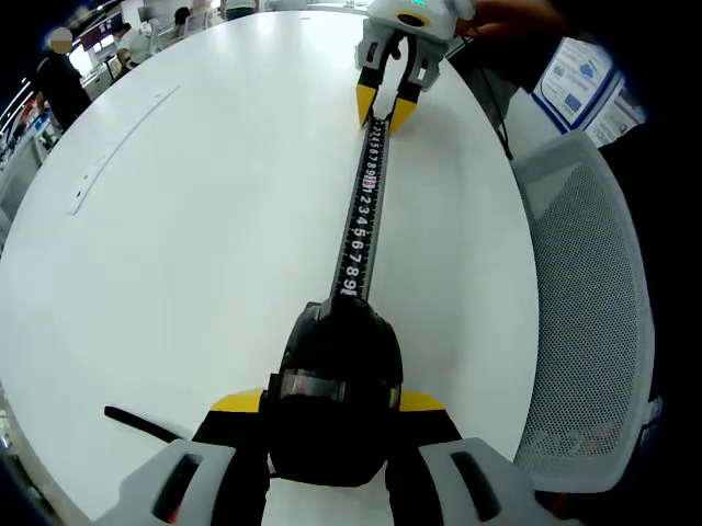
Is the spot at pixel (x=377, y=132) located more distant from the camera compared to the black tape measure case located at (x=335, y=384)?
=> yes
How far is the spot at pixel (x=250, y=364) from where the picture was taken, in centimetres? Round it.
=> 14 centimetres
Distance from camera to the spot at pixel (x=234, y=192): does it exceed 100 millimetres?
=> yes
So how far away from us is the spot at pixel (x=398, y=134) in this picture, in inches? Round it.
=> 9 inches
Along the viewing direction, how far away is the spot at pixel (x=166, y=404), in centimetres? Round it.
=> 13 centimetres
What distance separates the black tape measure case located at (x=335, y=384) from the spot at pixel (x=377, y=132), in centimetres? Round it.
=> 24 centimetres
